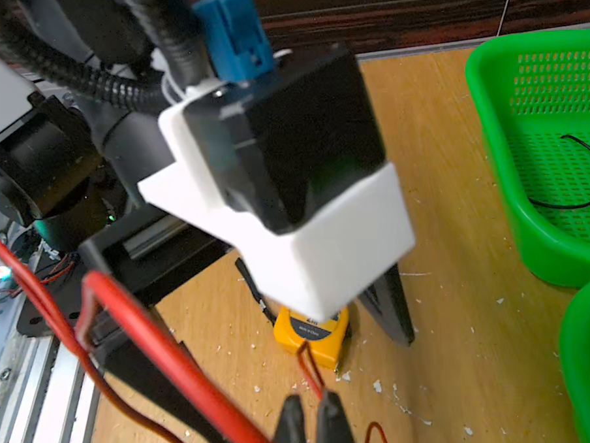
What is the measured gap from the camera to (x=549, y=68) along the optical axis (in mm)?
458

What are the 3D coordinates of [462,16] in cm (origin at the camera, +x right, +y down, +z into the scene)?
(26.7, -30.5, 65.5)

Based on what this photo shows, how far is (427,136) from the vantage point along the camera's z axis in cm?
51.3

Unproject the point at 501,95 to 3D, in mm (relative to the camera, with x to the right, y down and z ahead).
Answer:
(235, -135, 477)

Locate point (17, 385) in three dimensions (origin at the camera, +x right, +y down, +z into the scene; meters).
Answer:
(-0.231, 0.125, 0.391)

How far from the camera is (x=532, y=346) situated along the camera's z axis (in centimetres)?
36.8

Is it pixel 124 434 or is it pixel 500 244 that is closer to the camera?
pixel 124 434

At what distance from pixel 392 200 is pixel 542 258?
32.5cm

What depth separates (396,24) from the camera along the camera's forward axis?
0.66m

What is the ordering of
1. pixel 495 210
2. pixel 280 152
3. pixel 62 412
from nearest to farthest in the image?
pixel 280 152 → pixel 62 412 → pixel 495 210

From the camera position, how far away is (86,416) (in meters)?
0.37

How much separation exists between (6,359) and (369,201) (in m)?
0.43

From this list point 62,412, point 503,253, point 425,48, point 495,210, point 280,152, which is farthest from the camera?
point 425,48

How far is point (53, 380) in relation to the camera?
393 millimetres

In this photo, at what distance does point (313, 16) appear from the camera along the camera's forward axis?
0.64 metres

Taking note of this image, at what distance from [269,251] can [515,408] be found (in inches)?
13.08

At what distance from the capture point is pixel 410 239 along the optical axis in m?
0.10

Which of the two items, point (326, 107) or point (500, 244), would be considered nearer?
point (326, 107)

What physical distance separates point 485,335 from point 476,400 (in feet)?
0.17

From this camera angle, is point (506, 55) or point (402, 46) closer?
point (506, 55)

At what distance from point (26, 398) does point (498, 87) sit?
1.747 feet

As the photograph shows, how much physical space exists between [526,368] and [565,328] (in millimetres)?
95

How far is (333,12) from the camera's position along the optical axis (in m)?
0.64
